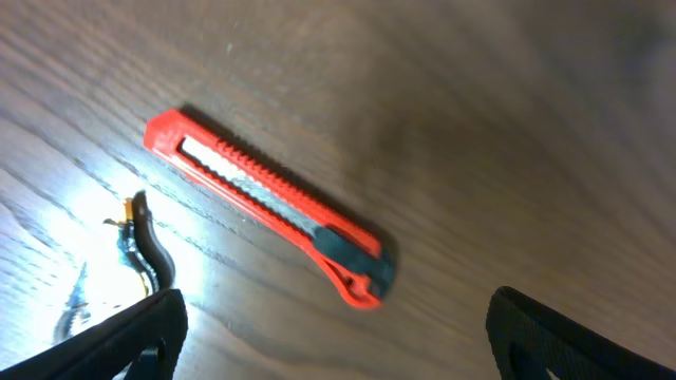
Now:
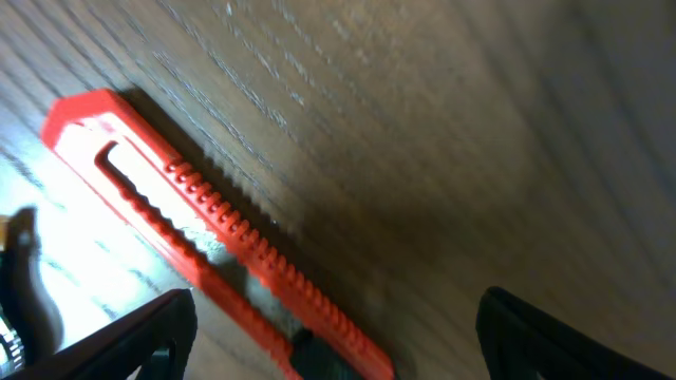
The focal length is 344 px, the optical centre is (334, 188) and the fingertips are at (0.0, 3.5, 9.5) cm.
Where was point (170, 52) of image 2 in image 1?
[201, 79]
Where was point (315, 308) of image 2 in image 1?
[319, 210]
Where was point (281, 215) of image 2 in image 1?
[287, 160]
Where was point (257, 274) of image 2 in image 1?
[281, 197]
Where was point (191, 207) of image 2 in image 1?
[235, 165]
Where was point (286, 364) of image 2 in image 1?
[312, 250]
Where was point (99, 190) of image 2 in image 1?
[181, 167]
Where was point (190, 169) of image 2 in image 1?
[228, 143]
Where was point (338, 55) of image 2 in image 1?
[299, 58]
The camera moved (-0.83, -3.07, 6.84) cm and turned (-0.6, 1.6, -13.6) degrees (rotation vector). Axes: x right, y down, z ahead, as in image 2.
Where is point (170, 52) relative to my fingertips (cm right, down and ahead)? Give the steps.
Same point in image 1: (201, 79)
Lens distortion: small
Corrected for the turn = (201, 79) rotated by (0.6, -1.6, 13.6) degrees = (220, 44)
Disparity in x = 220 − 170 = 50 px
Pixels from centre = 220 − 334 = -114 px
Depth = (focal length × move right − pixels from centre × move ahead) / disparity = (344 × (-0.83) − (-114) × 6.84) / 50 = (-285.52 − (-779.76)) / 50 = 494.24 / 50 = 9.9 cm
Right of the camera = (x − centre x) × depth / focal length = (170 − 334) × 9.9 / 344 = -4.7 cm
Down from the camera = (y − centre y) × depth / focal length = (52 − 188) × 9.9 / 344 = -3.9 cm
Offset = (right, down, depth) − fingertips = (-4.7, -3.9, 9.9) − (0.0, 3.5, 9.5) = (-4.7, -7.4, 0.4) cm
Would the fingertips close on that exact spot? no
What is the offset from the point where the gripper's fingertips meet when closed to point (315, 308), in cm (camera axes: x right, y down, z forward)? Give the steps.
Same point in image 1: (319, 210)
Lens distortion: small
Corrected for the turn = (319, 210) rotated by (0.6, -1.6, 13.6) degrees = (305, 201)
Disparity in y = 201 − 308 = -107 px
Pixels from centre = 201 − 188 = 13 px
Depth = (focal length × move down − pixels from centre × move ahead) / disparity = (344 × (-3.07) − 13 × 6.84) / (-107) = (-1056.08 − 88.92) / (-107) = -1145 / (-107) = 10.7 cm
Right of the camera = (x − centre x) × depth / focal length = (315 − 334) × 10.7 / 344 = -0.6 cm
Down from the camera = (y − centre y) × depth / focal length = (308 − 188) × 10.7 / 344 = 3.7 cm
Offset = (right, down, depth) − fingertips = (-0.6, 3.7, 10.7) − (0.0, 3.5, 9.5) = (-0.6, 0.2, 1.2) cm
Would the fingertips close on that exact spot? maybe
